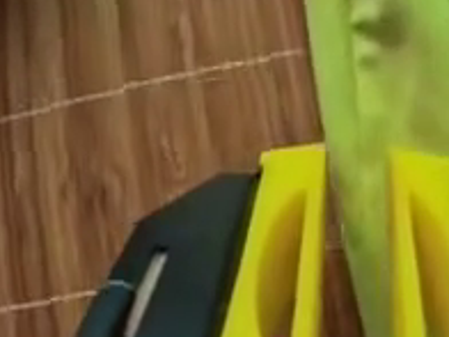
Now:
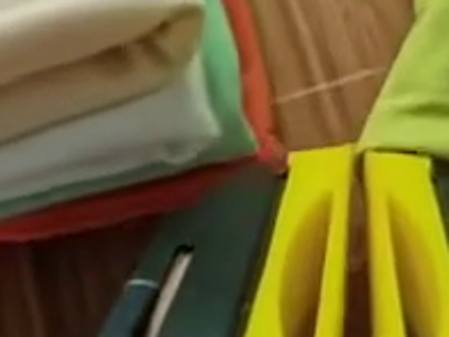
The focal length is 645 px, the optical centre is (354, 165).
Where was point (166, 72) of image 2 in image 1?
out of view
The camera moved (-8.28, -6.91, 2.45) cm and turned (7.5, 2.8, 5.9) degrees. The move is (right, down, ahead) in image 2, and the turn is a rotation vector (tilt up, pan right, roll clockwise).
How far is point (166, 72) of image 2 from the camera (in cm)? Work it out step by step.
In image 1: out of view, so can't triangulate
Estimated depth ≈ 14.5 cm
